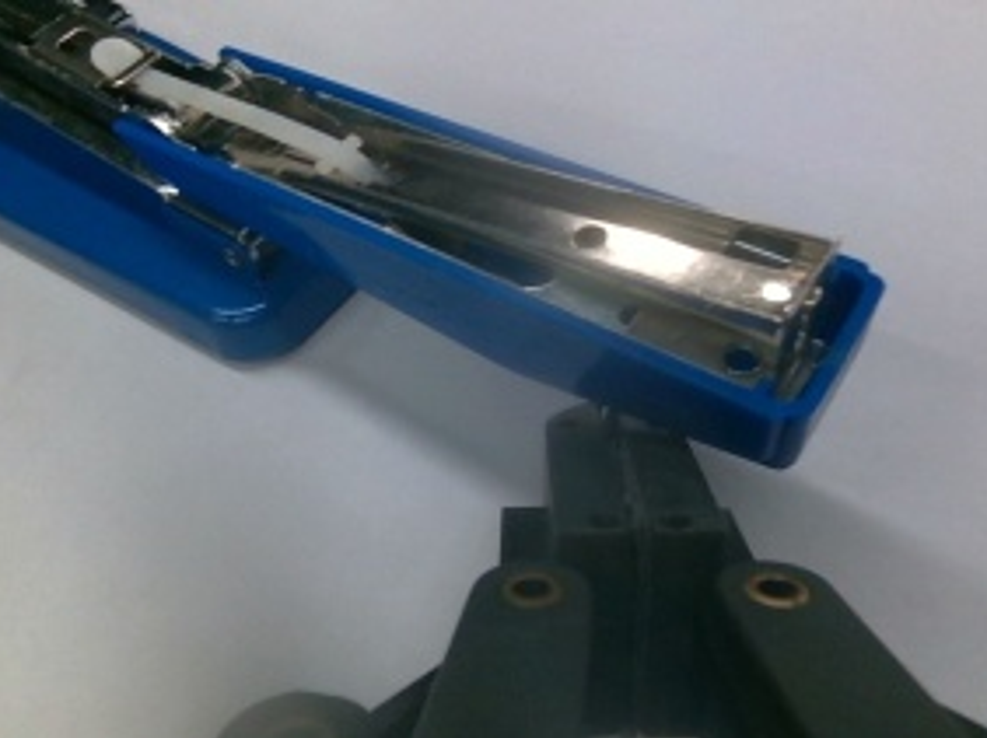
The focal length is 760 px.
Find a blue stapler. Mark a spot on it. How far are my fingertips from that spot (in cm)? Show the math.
Where the fingertips would meet: at (598, 463), depth ≈ 11.2 cm
Blue stapler: at (222, 183), depth ≈ 11.4 cm
Ahead = object depth − fingertip depth = 11.4 − 11.2 = 0.2 cm
Right of the fingertips ≈ -5.6 cm
Down from the fingertips ≈ -4.2 cm
Distance = √(ahead² + right² + down²) = √(0.2² + (-5.6)² + (-4.2)²) = 7.0 cm
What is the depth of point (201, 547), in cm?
11.4
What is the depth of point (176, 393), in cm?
12.9
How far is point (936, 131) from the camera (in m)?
0.16
